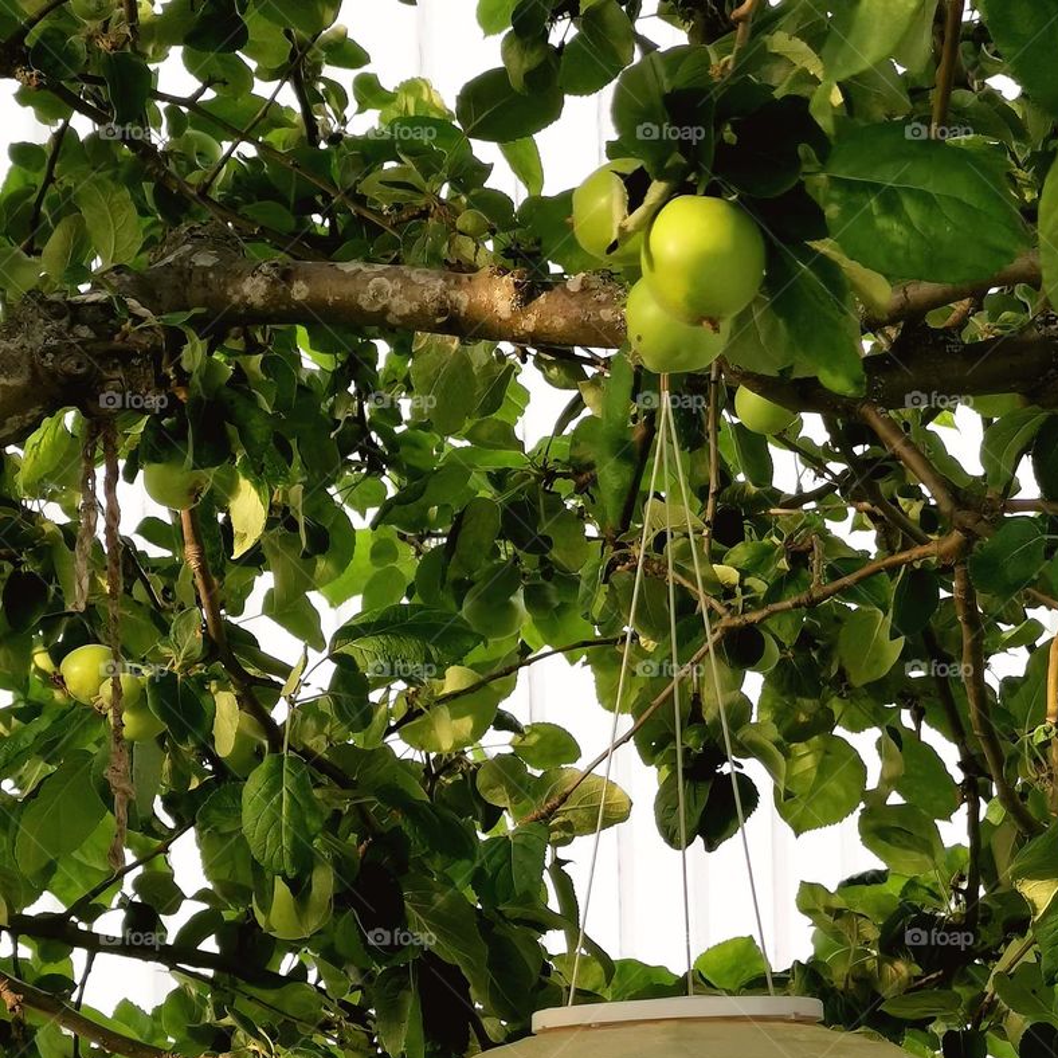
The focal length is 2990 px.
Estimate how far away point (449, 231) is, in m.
1.612
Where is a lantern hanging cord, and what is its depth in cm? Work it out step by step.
Position in the image: (674, 673)
Opposite edges: (665, 377), (690, 994)
Size in pixels = sqrt((690 - 665)**2 + (994 - 377)**2) = 618 px
True size ~ 26.3 cm
Distance = focal length * true size / size in pixels = 2990 * 26.3 / 618 = 127.2 cm
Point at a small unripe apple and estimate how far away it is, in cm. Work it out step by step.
Position in the image: (704, 258)
Opposite edges: (684, 196), (724, 318)
Size in pixels = sqrt((724 - 684)**2 + (318 - 196)**2) = 128 px
True size ~ 4.4 cm
Distance = focal length * true size / size in pixels = 2990 * 4.4 / 128 = 102.8 cm
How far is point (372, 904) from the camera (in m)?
1.603
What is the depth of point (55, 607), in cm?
183.2
